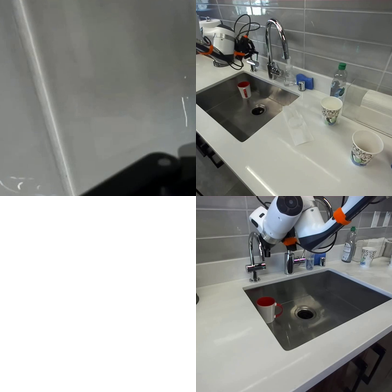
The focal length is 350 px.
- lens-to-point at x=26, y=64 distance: 17 centimetres
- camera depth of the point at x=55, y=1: 17 centimetres
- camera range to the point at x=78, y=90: 19 centimetres
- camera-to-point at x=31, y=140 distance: 18 centimetres
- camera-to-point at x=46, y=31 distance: 17 centimetres
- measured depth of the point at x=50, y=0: 17 centimetres
